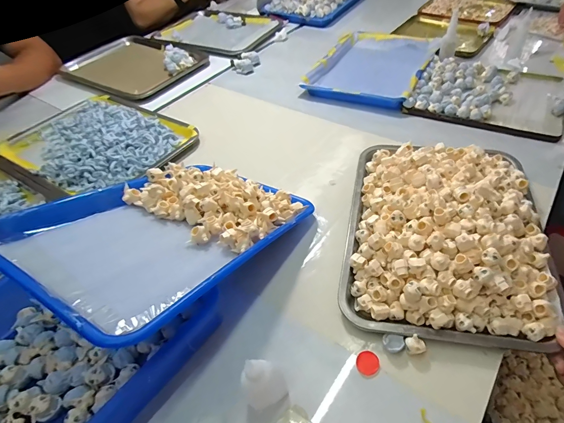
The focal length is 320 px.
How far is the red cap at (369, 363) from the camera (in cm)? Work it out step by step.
Opposite edges: (367, 350), (367, 377)
Real size ≈ 3.0 cm
Size in the image = 377 - 350 = 27 px
Distance from the camera = focal length · real size / size in the image = 320 · 3.0 / 27 = 35.6 cm
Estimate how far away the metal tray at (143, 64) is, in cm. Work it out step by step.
Opposite edges: (60, 73), (208, 55)
Real size ≈ 40.4 cm
Size in the image = √((208 - 60)² + (73 - 55)²) = 149 px
Distance from the camera = focal length · real size / size in the image = 320 · 40.4 / 149 = 86.8 cm
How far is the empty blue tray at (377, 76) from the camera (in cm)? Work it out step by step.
Opposite edges: (300, 86), (437, 42)
Real size ≈ 34.6 cm
Size in the image = √((437 - 300)² + (86 - 42)²) = 144 px
Distance from the camera = focal length · real size / size in the image = 320 · 34.6 / 144 = 76.9 cm
